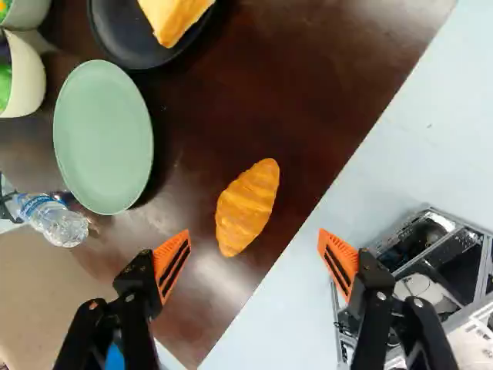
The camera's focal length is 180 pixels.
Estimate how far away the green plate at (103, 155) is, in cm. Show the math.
Real span ~ 25.4 cm
Endpoints: (103, 61), (103, 213)
Span in the image = 213 - 61 = 152 px
Distance from the camera = focal length * real span / span in the image = 180 * 25.4 / 152 = 30.1 cm
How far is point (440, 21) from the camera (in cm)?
16.3
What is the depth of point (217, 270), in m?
0.290
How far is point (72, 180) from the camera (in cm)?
35.4
